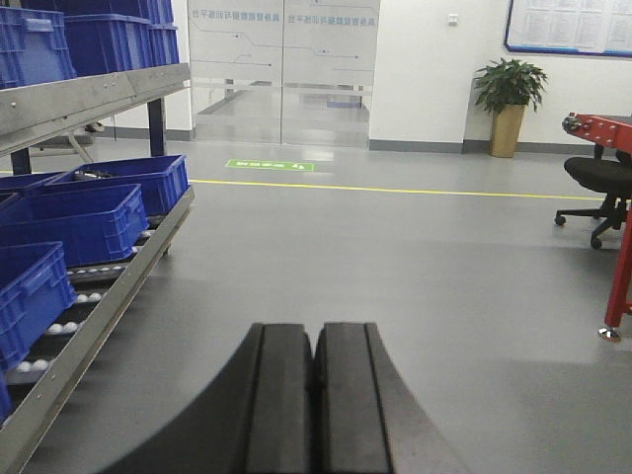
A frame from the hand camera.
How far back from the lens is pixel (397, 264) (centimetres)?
about 239.1 cm
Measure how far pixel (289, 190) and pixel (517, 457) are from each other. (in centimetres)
about 247.0 cm
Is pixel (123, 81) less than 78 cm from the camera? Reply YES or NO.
NO
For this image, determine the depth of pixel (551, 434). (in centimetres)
about 136.5 cm
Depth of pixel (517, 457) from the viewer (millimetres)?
about 1282 mm
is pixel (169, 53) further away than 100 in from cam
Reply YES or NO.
NO
